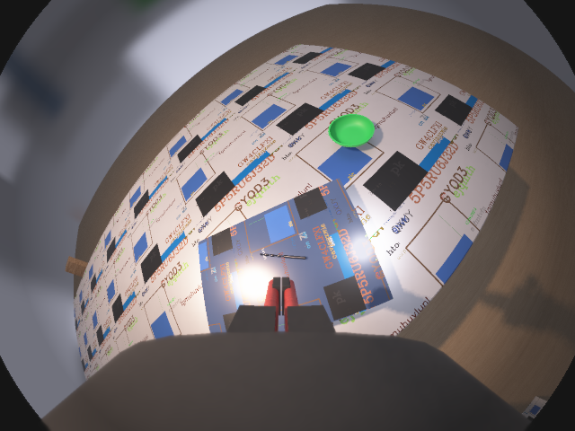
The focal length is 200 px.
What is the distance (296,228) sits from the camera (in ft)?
0.849

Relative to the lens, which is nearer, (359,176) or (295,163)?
(359,176)

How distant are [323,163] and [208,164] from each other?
272 mm

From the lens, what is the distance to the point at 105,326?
15.30 inches

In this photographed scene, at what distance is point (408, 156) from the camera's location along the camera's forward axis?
26.4 cm

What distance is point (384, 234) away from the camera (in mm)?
238

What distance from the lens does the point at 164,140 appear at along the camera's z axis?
210.5cm

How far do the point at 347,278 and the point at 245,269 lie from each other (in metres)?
0.135

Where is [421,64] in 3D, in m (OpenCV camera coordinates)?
(1.205, -1.358, 1.123)

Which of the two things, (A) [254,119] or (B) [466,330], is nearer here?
(A) [254,119]

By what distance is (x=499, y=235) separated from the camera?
0.557 metres

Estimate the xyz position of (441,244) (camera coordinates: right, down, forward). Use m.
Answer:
(0.200, 0.038, 0.202)

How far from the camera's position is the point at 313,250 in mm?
239

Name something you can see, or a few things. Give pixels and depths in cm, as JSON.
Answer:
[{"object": "bowl", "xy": [351, 130], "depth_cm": 31.7}, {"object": "book", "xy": [294, 231], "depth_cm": 25.8}]

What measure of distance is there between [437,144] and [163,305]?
0.596m

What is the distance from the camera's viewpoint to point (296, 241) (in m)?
0.251

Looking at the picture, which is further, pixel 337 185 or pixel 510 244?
pixel 510 244

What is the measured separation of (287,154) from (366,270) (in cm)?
24.2
